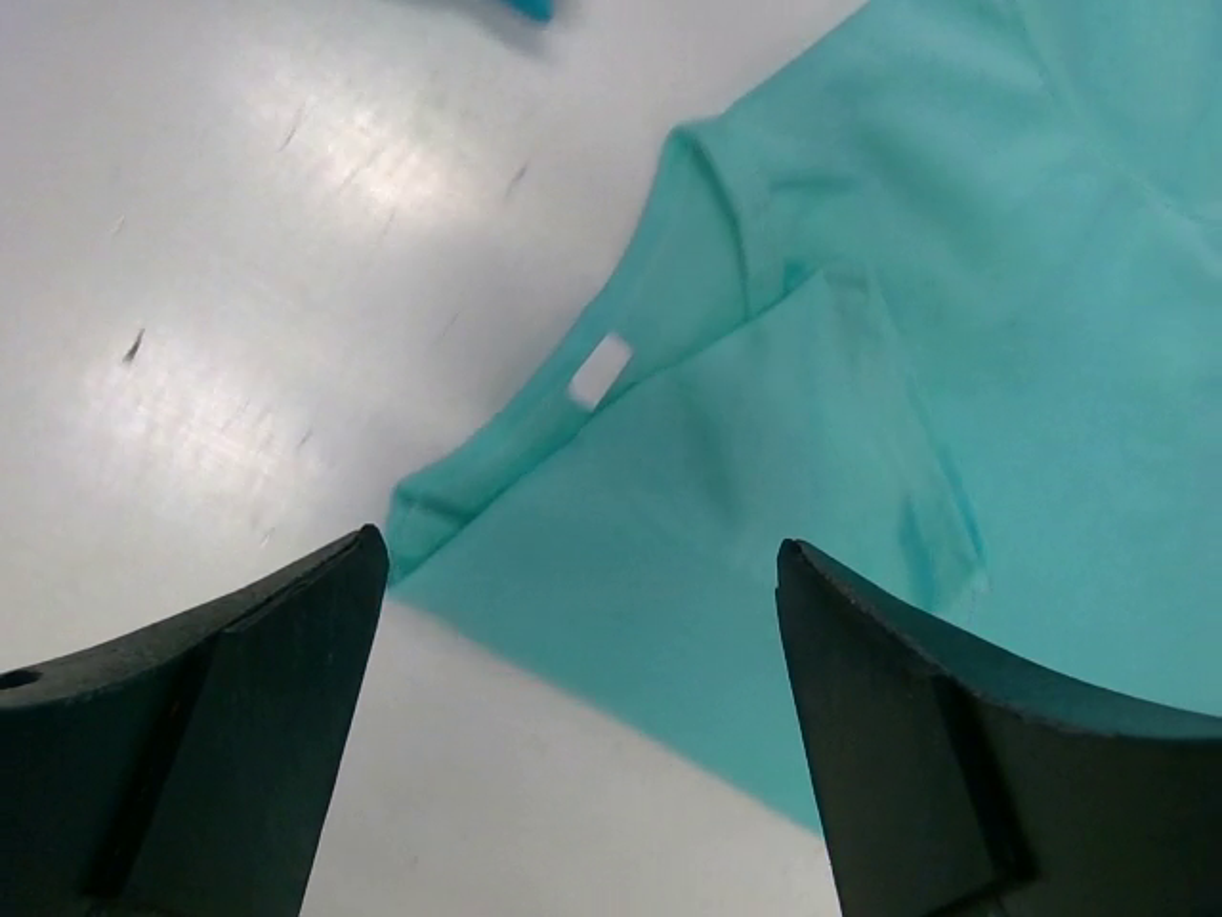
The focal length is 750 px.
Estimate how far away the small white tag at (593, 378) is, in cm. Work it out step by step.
Actual span: about 3.0 cm
Edges: (575, 403), (622, 341)
Apparent span = sqrt((622 - 575)^2 + (403 - 341)^2) = 78 px
Depth = focal length * actual span / apparent span = 750 * 3.0 / 78 = 28.8 cm
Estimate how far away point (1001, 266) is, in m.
0.32
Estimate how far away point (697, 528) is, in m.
0.32
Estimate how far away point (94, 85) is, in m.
0.23
